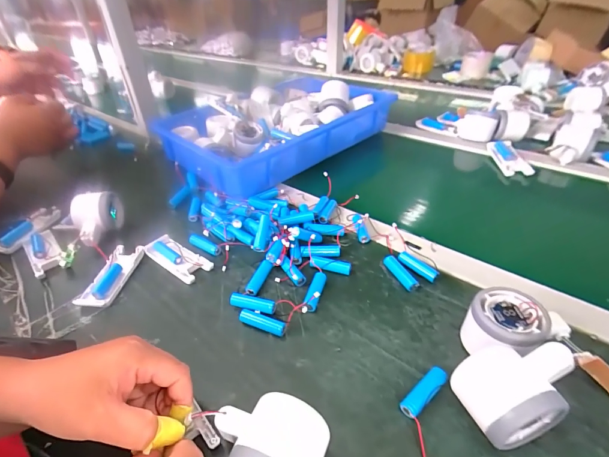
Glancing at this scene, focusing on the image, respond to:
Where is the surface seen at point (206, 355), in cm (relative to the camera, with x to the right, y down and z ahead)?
(-10.0, 12.9, 32.8)

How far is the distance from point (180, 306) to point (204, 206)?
18.9cm

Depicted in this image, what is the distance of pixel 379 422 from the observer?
0.275m

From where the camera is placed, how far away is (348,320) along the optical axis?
1.175 feet

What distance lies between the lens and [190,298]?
0.385 meters

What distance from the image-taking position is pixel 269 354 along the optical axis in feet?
1.068

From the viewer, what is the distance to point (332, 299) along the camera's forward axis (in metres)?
0.381

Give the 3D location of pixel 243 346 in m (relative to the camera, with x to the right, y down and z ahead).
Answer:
(-0.063, 0.120, 0.332)

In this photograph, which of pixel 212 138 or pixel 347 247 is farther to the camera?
pixel 212 138

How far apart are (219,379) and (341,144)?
1.569ft

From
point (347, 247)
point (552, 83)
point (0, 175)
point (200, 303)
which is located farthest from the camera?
point (552, 83)

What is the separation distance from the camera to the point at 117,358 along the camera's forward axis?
0.224m

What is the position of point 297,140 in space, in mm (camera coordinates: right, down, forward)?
(-13, -142, 547)

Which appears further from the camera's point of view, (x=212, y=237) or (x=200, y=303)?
(x=212, y=237)

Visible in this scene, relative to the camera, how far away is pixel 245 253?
44.4cm

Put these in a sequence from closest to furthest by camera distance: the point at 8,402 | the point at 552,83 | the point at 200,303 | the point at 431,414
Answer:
the point at 8,402 → the point at 431,414 → the point at 200,303 → the point at 552,83

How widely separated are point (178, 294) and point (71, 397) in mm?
191

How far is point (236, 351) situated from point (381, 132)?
1.825 feet

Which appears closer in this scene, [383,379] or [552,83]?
[383,379]

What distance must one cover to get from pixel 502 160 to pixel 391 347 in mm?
438

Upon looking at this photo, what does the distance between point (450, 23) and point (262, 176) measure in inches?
39.61

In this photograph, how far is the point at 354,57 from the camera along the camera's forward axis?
1.116 m

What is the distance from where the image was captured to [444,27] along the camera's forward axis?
1142 mm
